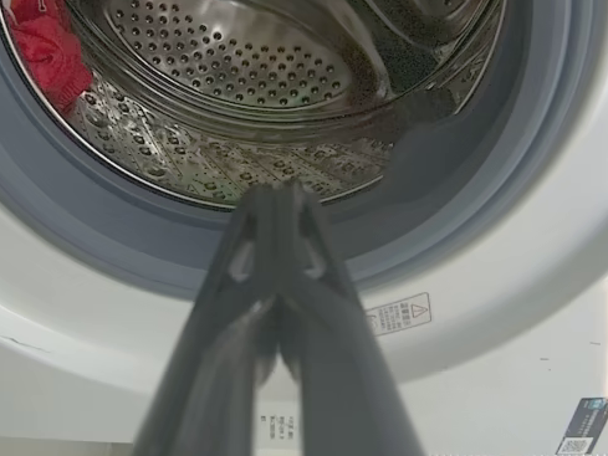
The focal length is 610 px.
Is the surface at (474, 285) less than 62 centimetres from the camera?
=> yes
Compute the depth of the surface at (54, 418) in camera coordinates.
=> 45.5 centimetres
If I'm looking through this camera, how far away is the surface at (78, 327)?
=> 42.1 centimetres
